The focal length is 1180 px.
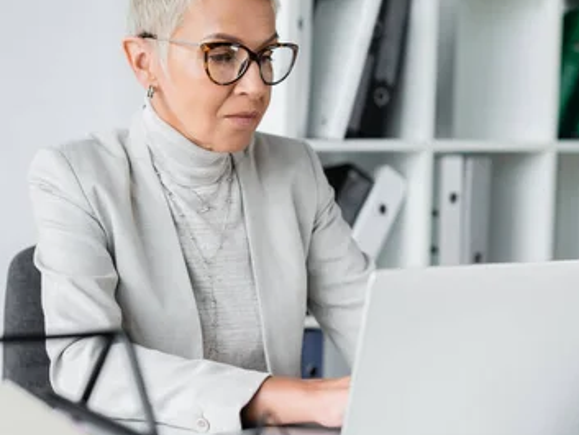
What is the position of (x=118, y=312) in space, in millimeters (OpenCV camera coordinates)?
(-232, 129, 1591)

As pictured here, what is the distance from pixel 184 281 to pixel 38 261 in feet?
0.70

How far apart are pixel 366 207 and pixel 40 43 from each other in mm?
830

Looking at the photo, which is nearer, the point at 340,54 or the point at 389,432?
the point at 389,432

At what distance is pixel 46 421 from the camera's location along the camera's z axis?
730 millimetres

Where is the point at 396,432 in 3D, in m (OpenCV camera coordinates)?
(0.10, 0.21, 1.13)

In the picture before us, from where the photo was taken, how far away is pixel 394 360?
1091 mm

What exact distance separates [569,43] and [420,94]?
53 cm

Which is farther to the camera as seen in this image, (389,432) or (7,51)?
(7,51)

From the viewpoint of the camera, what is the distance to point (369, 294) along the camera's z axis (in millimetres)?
1041

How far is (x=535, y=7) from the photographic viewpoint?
2.91 metres

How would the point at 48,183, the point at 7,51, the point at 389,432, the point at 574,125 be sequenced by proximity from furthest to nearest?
the point at 574,125
the point at 7,51
the point at 48,183
the point at 389,432

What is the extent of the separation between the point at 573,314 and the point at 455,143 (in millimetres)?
1613

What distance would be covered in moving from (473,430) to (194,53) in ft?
2.56

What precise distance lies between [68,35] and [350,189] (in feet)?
2.44

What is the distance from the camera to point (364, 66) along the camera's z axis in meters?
2.67

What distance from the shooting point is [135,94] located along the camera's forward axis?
107 inches

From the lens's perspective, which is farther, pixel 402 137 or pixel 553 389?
pixel 402 137

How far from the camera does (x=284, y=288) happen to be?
1823 mm

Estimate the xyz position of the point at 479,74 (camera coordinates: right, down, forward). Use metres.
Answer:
(0.49, -0.37, 3.04)

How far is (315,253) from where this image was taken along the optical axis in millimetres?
1943

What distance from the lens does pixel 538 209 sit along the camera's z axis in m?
2.95

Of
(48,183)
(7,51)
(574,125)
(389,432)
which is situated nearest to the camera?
(389,432)
